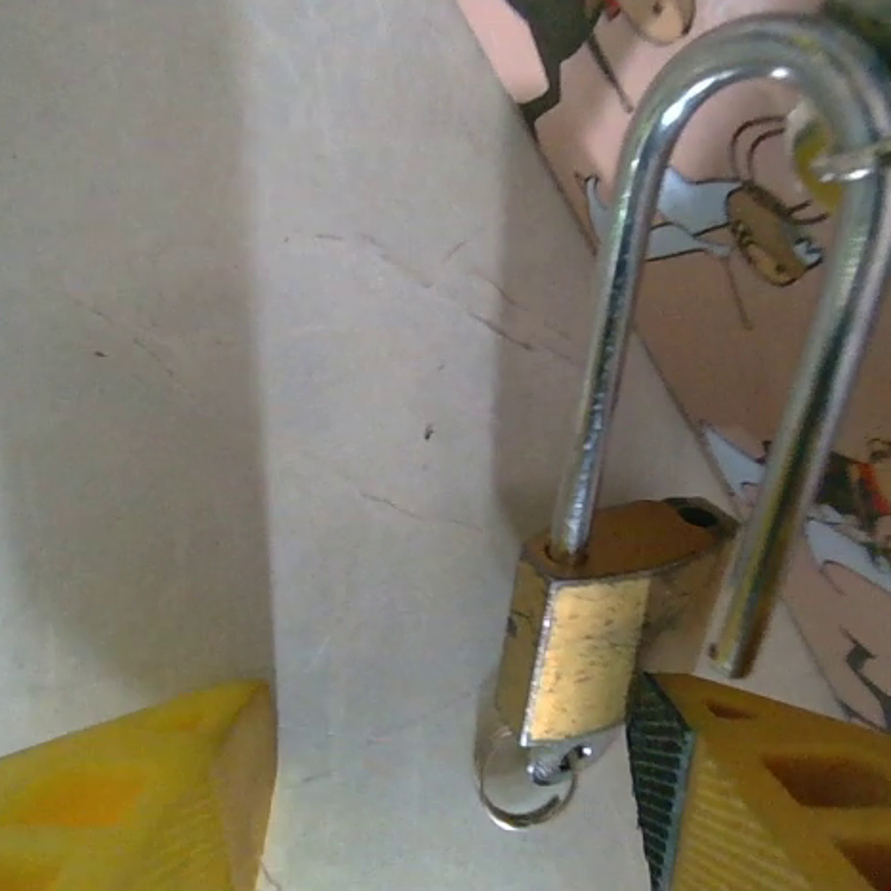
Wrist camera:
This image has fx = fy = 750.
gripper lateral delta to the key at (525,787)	Right by 1.0 cm
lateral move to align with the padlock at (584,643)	Right by 1.5 cm
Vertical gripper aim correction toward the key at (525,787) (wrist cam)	Down
